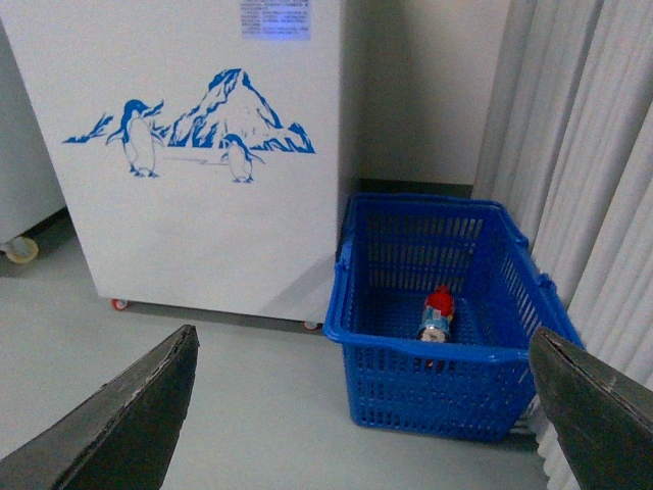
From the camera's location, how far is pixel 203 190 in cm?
71.4

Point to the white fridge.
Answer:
(204, 235)

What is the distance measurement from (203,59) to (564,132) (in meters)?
0.551

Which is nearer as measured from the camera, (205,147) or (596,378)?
(596,378)

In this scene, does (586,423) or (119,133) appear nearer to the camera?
(586,423)

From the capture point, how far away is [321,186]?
2.226ft

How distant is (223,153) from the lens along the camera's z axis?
670 mm

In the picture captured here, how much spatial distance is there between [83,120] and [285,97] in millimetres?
353

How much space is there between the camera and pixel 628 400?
0.240 ft

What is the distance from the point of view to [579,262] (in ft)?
1.782

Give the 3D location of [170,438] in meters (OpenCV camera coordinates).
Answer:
(-0.034, 0.041, 0.088)

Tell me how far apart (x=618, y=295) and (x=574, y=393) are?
0.469 metres

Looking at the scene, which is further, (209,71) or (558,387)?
(209,71)

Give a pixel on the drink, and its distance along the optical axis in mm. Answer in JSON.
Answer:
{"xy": [437, 314], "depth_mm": 821}

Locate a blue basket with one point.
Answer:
(408,345)

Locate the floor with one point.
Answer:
(255,398)

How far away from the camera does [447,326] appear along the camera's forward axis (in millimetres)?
812

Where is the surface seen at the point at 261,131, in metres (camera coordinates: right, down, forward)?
(-0.103, -0.187, 0.640)

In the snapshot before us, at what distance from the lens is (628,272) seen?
0.444 m

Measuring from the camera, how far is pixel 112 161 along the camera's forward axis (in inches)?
27.91

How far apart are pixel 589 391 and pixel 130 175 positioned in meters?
0.772
